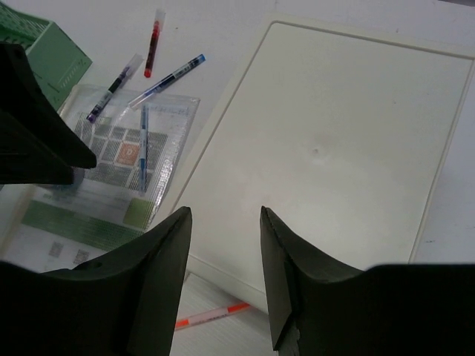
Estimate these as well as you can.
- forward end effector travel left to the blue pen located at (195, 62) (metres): 0.357
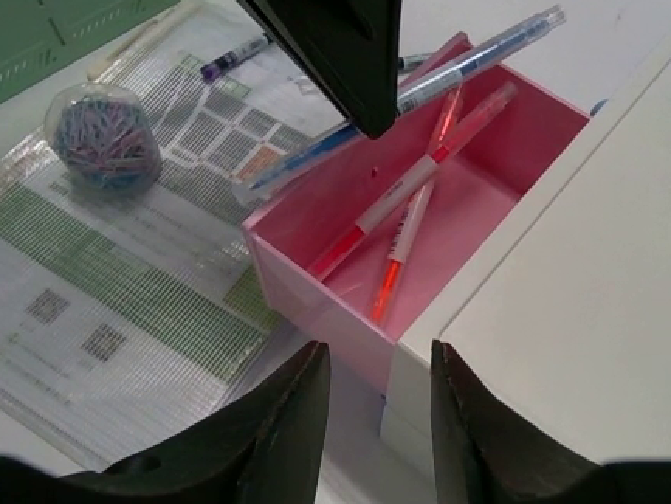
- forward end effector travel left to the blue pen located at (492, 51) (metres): 0.157
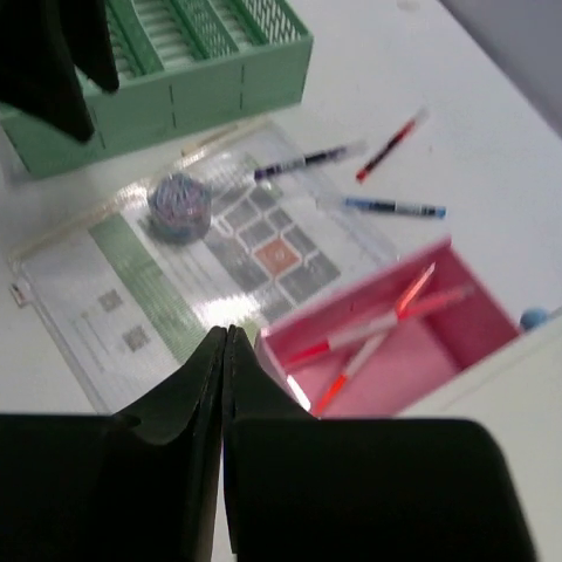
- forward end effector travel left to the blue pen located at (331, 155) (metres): 0.364
